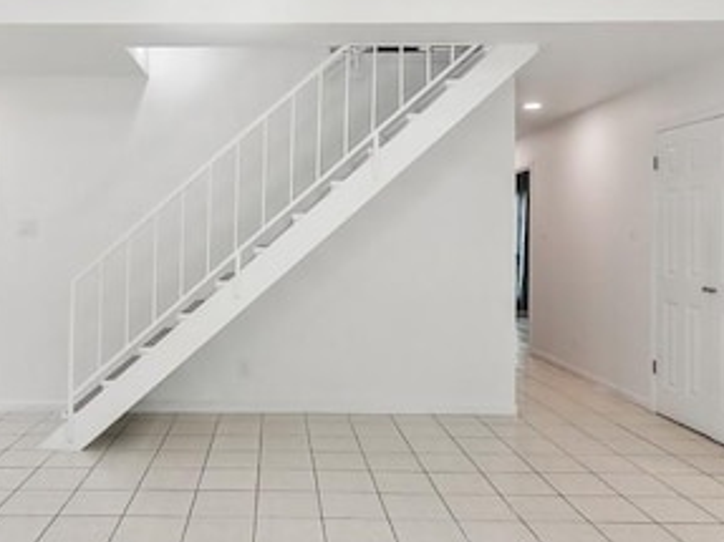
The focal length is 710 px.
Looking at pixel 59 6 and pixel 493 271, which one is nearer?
pixel 59 6

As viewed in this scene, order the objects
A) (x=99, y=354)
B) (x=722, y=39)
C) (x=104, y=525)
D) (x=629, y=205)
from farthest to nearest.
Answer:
(x=629, y=205)
(x=99, y=354)
(x=722, y=39)
(x=104, y=525)

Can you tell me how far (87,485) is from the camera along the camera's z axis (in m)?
3.73

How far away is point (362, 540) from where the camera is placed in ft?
10.4

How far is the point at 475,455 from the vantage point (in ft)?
14.5

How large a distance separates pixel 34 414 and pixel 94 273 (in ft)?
3.62

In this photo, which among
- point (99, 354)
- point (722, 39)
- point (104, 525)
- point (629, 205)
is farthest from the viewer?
point (629, 205)

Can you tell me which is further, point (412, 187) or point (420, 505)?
point (412, 187)

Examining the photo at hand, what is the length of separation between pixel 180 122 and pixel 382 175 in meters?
1.71

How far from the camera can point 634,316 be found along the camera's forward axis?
5897 mm

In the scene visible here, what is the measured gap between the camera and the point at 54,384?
516 centimetres

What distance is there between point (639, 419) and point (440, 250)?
1.86 meters

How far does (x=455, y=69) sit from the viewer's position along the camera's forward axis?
4556mm

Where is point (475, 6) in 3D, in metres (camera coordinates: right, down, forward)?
(0.60, -1.43, 3.75)

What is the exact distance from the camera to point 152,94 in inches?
200

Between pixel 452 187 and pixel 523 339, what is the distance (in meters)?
4.43

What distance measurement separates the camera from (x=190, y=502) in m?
3.52

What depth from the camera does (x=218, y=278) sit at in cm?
480

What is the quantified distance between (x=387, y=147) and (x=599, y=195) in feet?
9.34

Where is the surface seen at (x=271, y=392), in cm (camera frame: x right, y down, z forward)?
(-69, 88, 527)

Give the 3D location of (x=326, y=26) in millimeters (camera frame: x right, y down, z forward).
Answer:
(-205, -1355, 3788)

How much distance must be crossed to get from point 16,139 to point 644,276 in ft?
16.1

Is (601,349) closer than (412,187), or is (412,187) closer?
(412,187)
